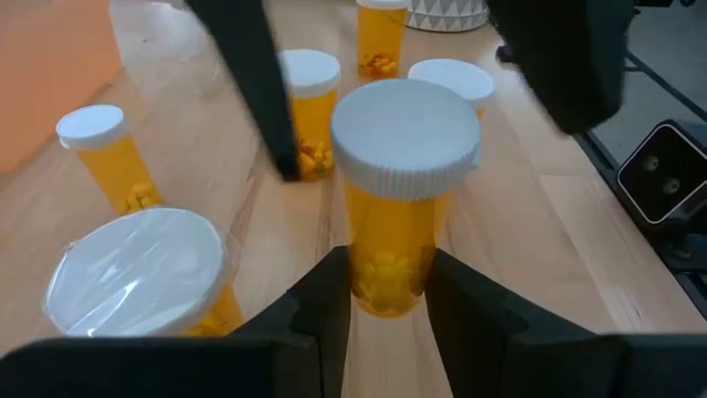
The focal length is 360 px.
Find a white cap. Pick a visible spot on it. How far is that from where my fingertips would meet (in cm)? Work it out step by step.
Where the fingertips would meet: at (389, 264), depth: about 11.0 cm
White cap: at (403, 122), depth: about 6.0 cm
Forward = object depth - fingertip depth = 6.0 - 11.0 = -5.0 cm
Right of the fingertips: about -0.2 cm
Down from the fingertips: about -3.2 cm
Distance = sqrt(forward^2 + right^2 + down^2) = sqrt((-5.0)^2 + (-0.2)^2 + (-3.2)^2) = 5.9 cm
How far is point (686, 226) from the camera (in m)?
0.182
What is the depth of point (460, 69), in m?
0.190
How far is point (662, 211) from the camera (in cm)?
18.6
